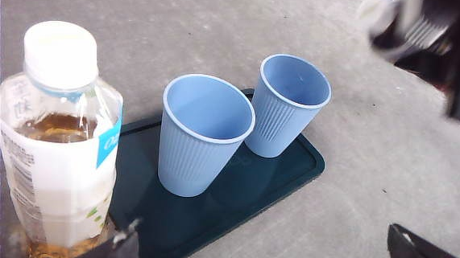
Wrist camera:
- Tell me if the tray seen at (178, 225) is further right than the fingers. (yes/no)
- No
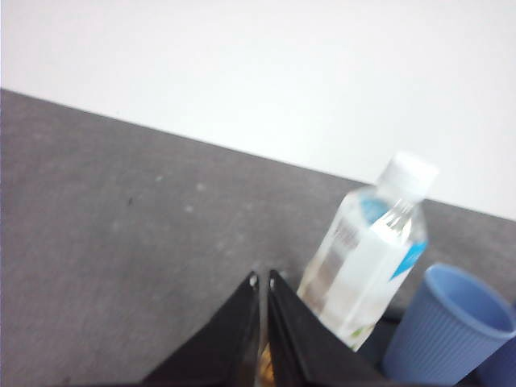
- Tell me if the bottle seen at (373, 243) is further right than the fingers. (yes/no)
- Yes
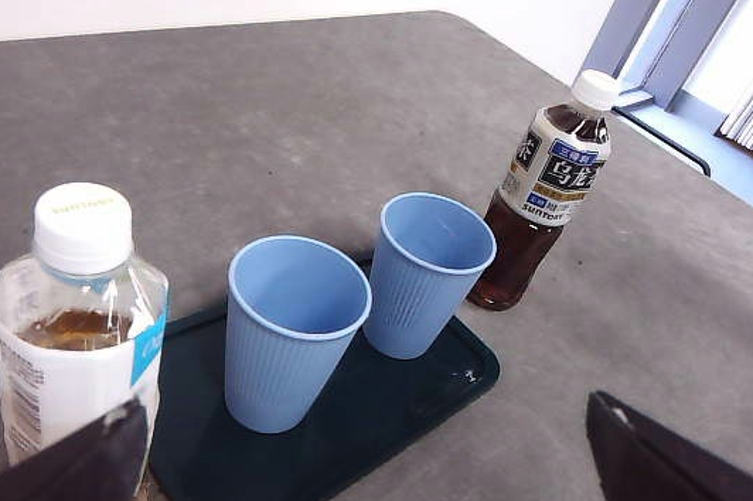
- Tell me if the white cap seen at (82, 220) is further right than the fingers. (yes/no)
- No
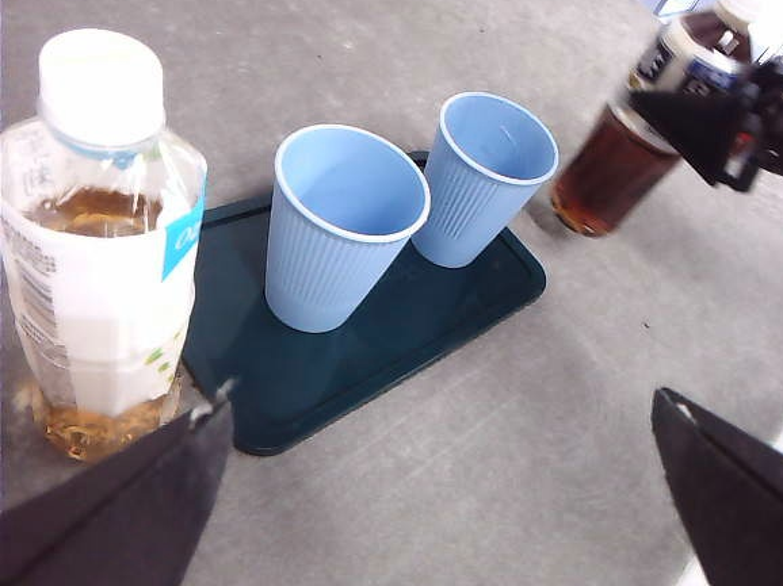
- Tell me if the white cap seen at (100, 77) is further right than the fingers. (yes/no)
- No
